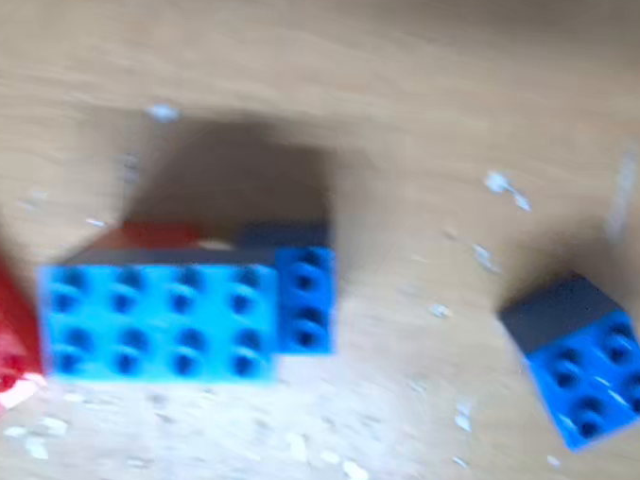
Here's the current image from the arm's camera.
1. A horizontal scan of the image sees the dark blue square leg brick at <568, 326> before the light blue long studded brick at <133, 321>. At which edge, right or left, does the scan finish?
Left.
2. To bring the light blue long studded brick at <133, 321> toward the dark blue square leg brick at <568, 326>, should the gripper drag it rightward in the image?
Yes.
